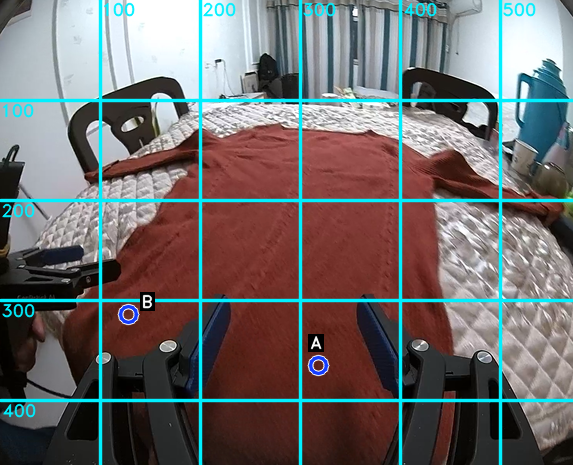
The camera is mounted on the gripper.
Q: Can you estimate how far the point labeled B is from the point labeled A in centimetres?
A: 14.7
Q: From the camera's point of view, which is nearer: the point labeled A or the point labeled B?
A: point labeled A
